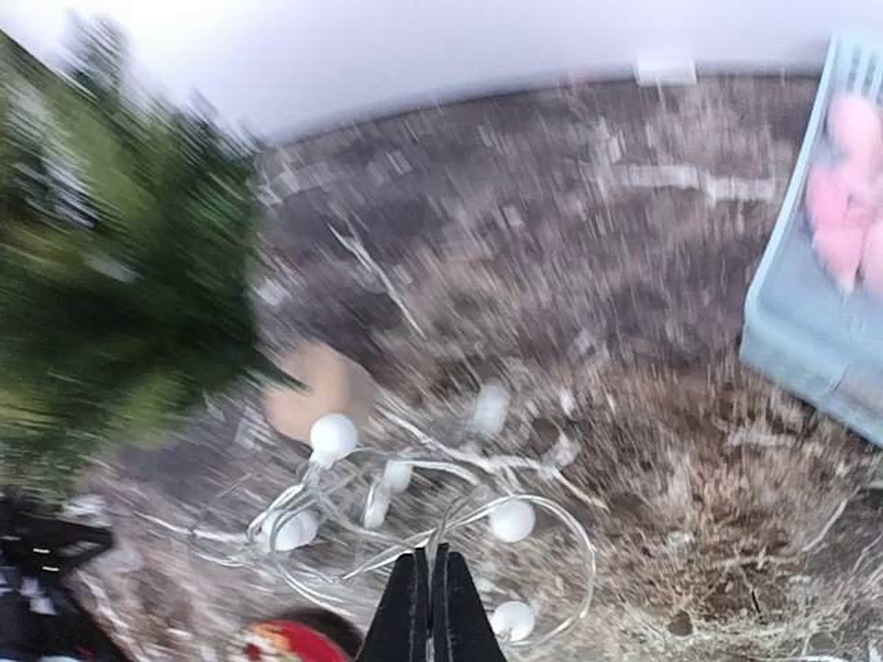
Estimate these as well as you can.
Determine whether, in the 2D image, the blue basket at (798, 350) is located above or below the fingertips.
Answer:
above
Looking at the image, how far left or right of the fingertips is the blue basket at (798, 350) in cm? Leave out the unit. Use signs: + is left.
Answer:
-18.1
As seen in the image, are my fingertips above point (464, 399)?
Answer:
no
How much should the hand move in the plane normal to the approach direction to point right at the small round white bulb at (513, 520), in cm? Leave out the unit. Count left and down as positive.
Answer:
[-5.6, 15.4]
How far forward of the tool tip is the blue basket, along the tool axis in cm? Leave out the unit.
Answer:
10.1
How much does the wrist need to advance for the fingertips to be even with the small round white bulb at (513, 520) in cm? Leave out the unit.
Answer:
15.1
